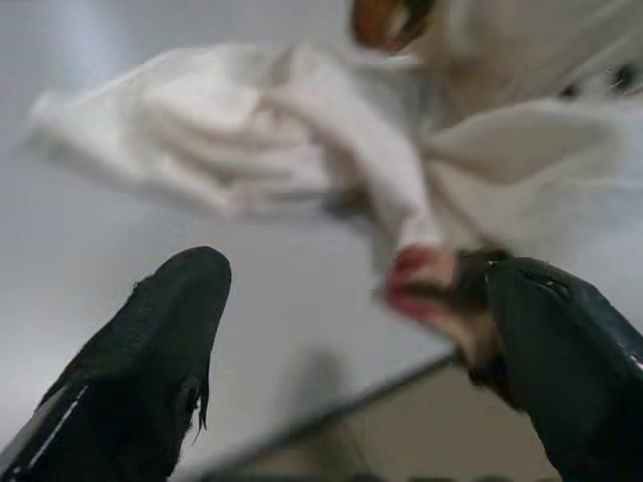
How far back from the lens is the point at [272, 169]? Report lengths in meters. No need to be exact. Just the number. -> 0.21
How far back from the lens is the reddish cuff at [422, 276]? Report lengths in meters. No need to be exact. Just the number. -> 0.19
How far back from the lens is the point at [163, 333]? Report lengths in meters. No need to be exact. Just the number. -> 0.07
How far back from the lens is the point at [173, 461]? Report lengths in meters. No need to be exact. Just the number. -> 0.07
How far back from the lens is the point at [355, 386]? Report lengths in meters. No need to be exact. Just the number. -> 0.17
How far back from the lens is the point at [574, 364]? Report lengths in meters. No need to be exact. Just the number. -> 0.07
